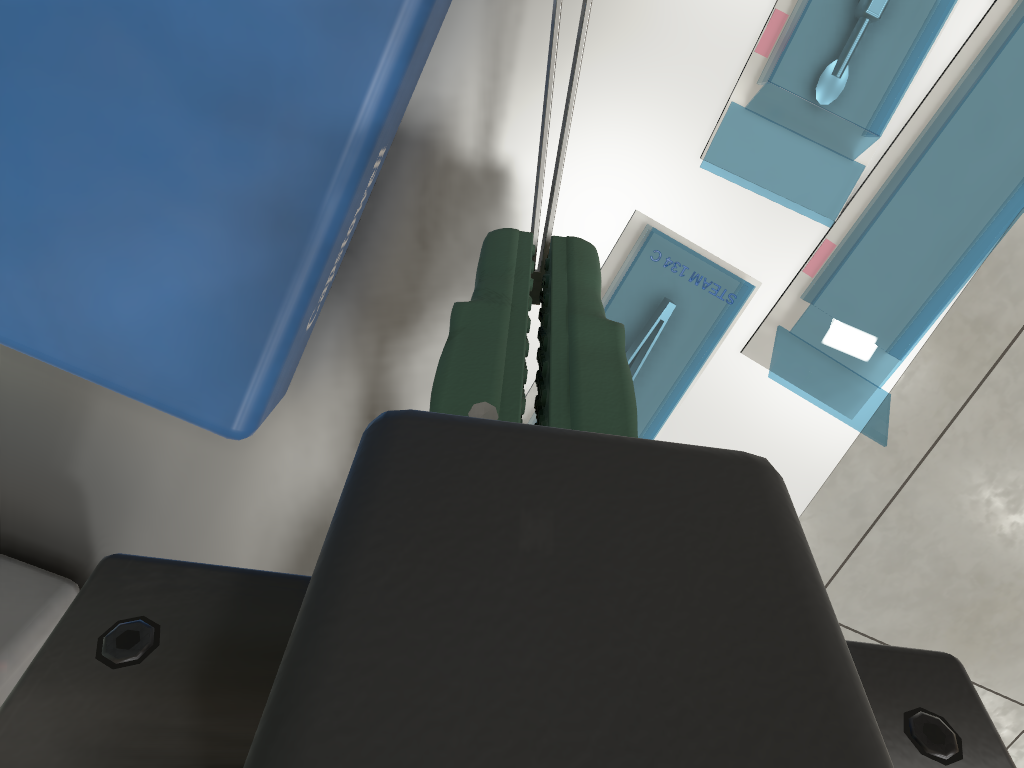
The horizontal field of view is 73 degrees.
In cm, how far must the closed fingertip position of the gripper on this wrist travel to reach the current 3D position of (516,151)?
11.3

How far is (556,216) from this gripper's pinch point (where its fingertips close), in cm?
11.1

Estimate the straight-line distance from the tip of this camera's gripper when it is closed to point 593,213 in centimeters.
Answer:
11.4

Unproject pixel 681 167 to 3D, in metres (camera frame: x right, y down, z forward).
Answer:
(0.065, -0.083, 0.265)

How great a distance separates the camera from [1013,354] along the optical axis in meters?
1.21

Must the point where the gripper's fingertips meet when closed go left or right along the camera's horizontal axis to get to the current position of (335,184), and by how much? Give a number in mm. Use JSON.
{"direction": "left", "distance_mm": 61}

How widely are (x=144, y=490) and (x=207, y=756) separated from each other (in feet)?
0.96

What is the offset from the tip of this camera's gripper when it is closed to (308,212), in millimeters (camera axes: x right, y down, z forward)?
(-70, -26, 53)

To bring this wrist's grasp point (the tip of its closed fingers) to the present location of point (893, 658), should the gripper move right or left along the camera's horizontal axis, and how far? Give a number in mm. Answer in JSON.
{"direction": "right", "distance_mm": 29}

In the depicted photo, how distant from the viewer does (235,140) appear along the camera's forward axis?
0.694ft

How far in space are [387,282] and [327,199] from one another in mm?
62

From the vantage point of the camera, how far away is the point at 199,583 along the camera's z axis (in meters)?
0.06

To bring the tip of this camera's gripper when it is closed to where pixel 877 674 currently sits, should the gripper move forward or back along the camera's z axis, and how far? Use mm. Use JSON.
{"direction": "back", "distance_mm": 103}

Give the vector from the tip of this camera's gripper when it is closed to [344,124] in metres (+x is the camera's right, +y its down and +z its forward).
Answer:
(-0.057, -0.050, 0.045)

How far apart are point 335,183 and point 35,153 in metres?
0.09

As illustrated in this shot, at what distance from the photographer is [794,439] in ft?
1.00

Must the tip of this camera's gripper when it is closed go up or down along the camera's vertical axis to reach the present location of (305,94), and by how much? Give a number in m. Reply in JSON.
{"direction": "up", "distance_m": 0.058}

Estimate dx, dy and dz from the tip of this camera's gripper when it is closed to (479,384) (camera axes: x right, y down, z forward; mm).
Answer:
(-11, 28, -58)

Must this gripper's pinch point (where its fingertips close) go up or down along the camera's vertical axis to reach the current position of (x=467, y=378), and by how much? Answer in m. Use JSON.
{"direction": "down", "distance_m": 0.027}

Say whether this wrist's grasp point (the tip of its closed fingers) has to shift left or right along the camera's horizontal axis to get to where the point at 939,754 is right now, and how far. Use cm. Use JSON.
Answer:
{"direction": "right", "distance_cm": 2.9}
